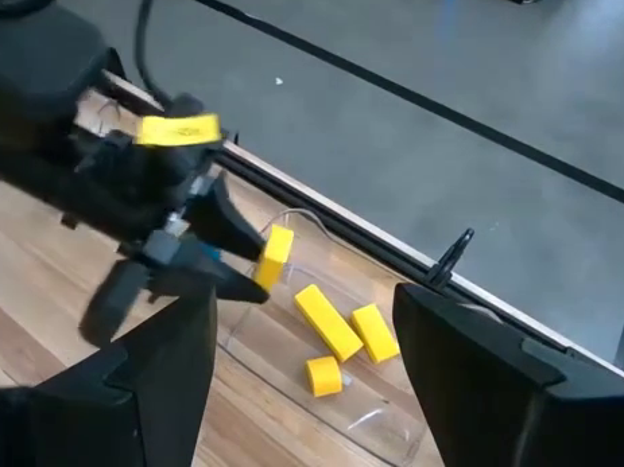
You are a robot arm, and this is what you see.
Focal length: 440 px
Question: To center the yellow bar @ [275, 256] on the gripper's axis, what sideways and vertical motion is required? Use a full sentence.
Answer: To line the gripper up with the yellow bar @ [275, 256] in its own frame, it should move 0.007 m to the left and 0.079 m down.

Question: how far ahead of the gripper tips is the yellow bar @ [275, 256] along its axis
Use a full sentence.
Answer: Depth-wise, along the approach, the yellow bar @ [275, 256] lies in front of the fingers by 0.200 m.

